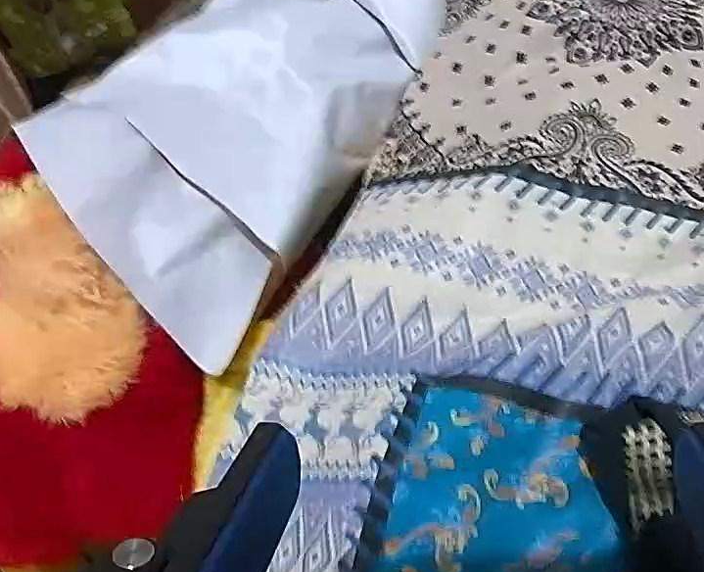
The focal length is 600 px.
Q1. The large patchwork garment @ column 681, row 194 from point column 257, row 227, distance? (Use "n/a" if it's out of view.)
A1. Looks like 21.3 centimetres.

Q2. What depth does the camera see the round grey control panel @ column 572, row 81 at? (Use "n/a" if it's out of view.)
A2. n/a

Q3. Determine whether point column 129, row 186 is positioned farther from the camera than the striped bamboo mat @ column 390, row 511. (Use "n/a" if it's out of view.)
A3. n/a

